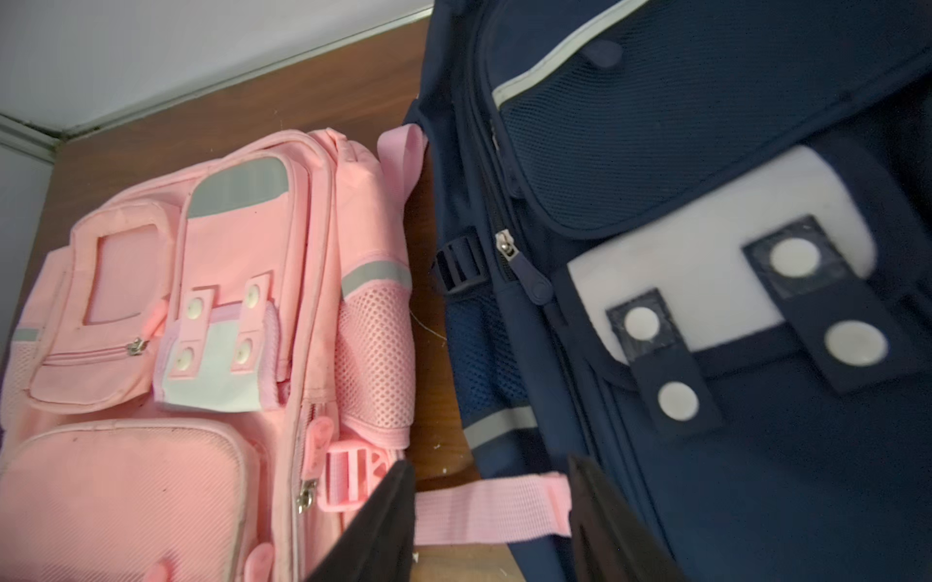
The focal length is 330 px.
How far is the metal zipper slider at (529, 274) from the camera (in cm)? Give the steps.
Actual size ≈ 4.9 cm
Edges: (500, 231), (548, 302)
Size in the image = √((548 - 500)² + (302 - 231)²) = 86 px
Distance from the camera = focal length · actual size / size in the image = 330 · 4.9 / 86 = 18.8 cm
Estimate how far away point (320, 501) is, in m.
0.179
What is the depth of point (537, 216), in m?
0.193
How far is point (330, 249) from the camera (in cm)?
20.9
